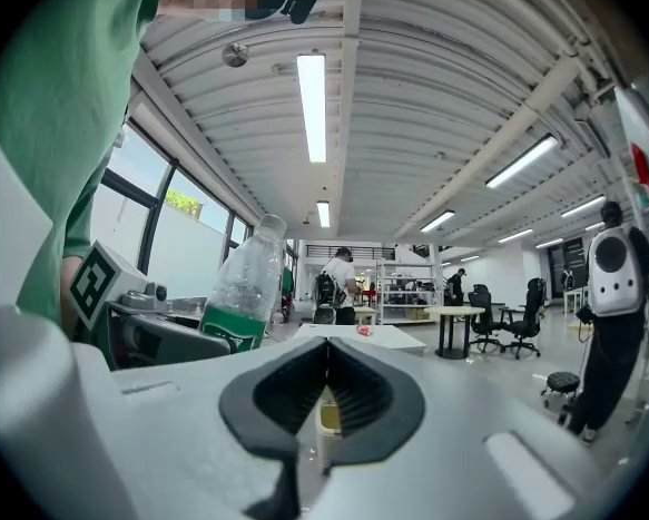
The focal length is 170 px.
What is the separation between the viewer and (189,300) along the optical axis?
7.194 feet

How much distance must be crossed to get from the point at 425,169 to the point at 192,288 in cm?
407.7

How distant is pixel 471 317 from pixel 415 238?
2974mm

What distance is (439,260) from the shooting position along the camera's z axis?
441.1cm

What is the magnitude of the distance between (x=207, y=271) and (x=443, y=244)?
587.1cm

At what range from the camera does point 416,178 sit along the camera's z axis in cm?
237.2

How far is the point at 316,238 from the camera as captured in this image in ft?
15.834

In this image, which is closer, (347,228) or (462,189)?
(462,189)

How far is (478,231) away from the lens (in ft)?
11.807

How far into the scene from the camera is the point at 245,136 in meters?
1.711

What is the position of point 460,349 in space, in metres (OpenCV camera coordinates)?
(2.290, 1.537, 2.170)

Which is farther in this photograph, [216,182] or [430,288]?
[430,288]

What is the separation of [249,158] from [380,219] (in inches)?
129.02

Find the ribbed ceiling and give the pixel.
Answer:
(440,102)

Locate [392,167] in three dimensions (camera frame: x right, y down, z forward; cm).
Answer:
(101.3, -138.6, 219.7)

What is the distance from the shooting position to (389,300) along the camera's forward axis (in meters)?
4.685

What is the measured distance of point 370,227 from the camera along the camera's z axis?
4.710 meters
